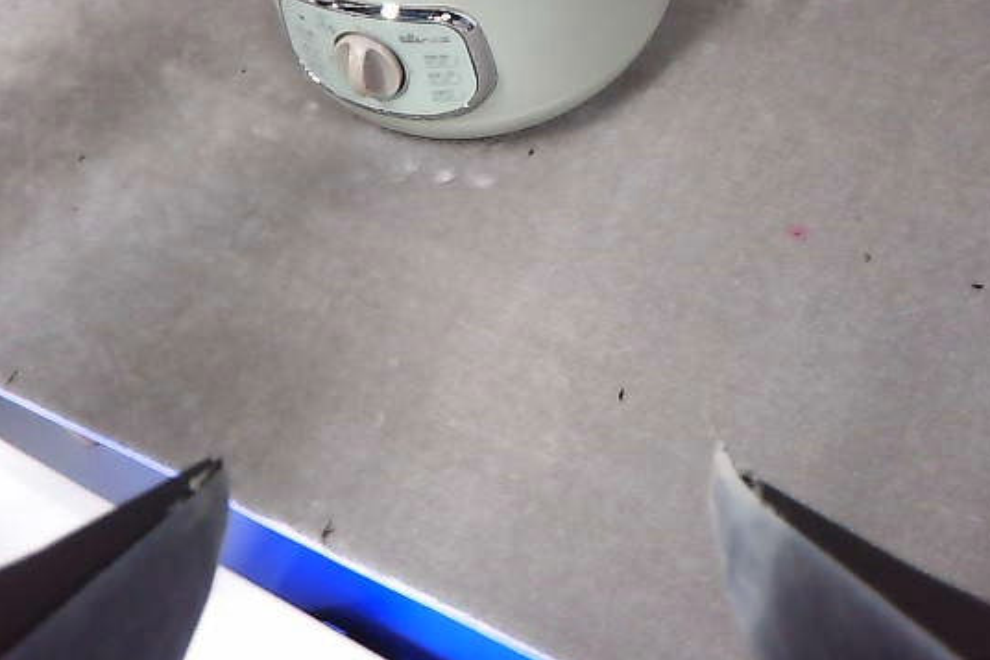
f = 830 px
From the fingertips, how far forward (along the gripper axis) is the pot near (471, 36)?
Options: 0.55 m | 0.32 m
0.32 m
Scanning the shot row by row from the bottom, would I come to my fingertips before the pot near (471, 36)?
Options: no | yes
yes
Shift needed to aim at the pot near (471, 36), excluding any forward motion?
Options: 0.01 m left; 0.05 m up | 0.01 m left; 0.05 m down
0.01 m left; 0.05 m up
